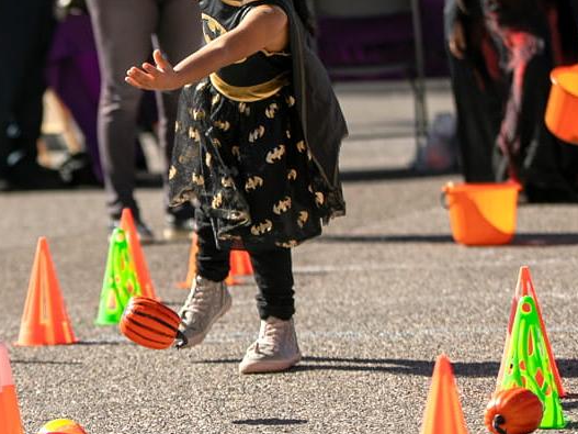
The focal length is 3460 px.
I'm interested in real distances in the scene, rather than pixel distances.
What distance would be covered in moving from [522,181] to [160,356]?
7.38 meters

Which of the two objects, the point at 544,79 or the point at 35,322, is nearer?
the point at 35,322

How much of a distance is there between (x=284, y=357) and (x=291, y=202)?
468 millimetres

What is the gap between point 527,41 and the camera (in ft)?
57.6

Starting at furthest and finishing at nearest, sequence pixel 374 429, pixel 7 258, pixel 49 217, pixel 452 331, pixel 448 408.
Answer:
pixel 49 217, pixel 7 258, pixel 452 331, pixel 374 429, pixel 448 408

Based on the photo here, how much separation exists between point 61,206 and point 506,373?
39.9 feet

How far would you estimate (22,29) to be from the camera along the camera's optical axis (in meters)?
21.8

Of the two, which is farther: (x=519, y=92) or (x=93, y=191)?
(x=93, y=191)

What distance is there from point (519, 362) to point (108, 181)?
7476 millimetres

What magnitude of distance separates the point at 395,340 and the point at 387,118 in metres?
22.5

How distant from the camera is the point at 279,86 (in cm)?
1033

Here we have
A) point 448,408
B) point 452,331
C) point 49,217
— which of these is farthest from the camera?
point 49,217

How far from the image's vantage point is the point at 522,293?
8853mm

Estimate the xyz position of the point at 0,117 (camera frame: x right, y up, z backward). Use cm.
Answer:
(-183, 63, -2198)

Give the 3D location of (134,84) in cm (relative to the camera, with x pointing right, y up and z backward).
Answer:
(-42, 36, -934)

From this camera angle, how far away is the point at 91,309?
1337 cm

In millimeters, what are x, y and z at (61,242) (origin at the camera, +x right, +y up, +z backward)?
(-1145, -127, -17472)

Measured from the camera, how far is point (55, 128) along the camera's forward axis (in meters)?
30.6

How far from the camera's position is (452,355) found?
35.0 ft

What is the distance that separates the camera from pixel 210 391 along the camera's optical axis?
32.6 ft

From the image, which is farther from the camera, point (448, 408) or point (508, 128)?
point (508, 128)

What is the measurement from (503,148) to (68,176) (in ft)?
17.3

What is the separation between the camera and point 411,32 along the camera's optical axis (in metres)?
23.3
